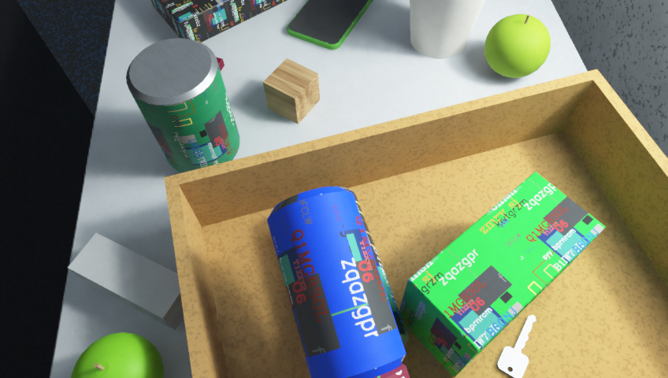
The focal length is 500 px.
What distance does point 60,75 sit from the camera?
1.06m

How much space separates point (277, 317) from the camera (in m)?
0.41

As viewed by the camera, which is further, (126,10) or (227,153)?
(126,10)

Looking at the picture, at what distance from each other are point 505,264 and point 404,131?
0.14 m

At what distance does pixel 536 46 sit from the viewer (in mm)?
493

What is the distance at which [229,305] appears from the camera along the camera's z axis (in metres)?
0.41

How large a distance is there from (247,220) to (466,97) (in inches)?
10.25

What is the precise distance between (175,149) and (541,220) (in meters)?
0.30

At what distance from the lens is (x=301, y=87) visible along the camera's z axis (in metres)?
0.49

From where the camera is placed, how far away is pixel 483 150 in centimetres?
48.4

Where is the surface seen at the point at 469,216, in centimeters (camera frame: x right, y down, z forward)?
(12.1, 2.5, 45.0)

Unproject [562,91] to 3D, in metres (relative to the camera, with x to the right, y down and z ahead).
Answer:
(0.199, -0.085, 0.438)

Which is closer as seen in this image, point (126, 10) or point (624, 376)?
point (624, 376)

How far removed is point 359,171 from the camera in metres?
0.45

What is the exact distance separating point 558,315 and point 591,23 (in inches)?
26.69

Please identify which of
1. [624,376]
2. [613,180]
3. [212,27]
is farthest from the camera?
[212,27]

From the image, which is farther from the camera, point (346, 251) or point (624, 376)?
point (624, 376)

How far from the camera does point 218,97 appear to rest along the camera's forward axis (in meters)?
0.42

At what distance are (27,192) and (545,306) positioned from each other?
86.7 cm

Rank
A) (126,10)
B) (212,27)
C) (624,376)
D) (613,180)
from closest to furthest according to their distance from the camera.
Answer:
(624,376)
(613,180)
(212,27)
(126,10)

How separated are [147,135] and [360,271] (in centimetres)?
30.9

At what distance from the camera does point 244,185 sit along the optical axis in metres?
0.42

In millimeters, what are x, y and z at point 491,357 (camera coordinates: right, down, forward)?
(121, 129, 387)
